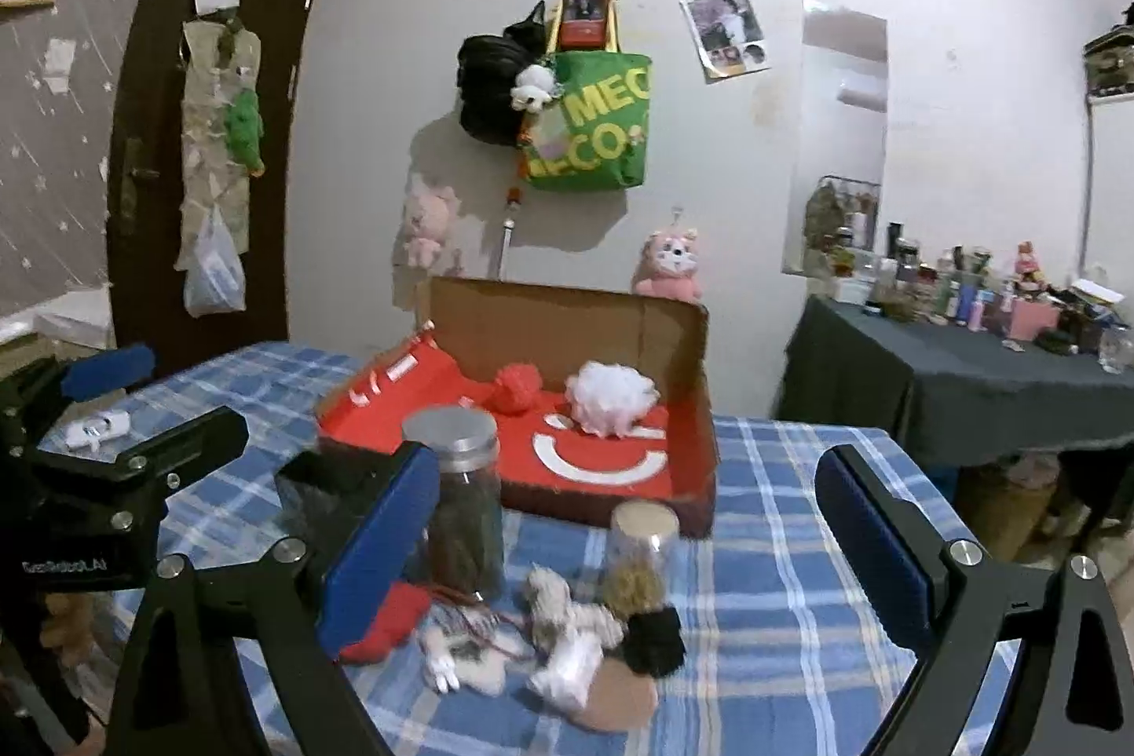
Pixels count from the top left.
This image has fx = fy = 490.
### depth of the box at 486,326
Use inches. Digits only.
24.1

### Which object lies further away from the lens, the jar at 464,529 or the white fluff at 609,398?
white fluff

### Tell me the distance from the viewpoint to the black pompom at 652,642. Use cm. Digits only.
22.5

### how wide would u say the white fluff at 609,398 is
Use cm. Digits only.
8.3

